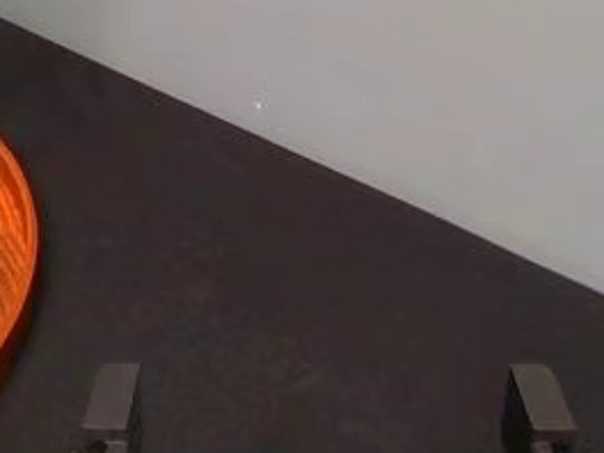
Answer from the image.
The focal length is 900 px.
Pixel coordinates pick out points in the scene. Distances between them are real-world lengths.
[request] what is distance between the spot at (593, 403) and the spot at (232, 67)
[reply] about 26.7 centimeters
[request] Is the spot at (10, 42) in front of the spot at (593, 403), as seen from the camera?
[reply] no
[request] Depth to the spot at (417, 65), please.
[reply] about 45.5 centimeters
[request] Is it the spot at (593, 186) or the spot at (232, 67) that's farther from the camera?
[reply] the spot at (232, 67)
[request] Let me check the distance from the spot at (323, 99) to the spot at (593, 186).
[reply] about 15.0 centimeters
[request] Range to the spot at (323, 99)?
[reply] about 49.4 centimeters
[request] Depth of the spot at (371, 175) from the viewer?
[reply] about 49.9 centimeters
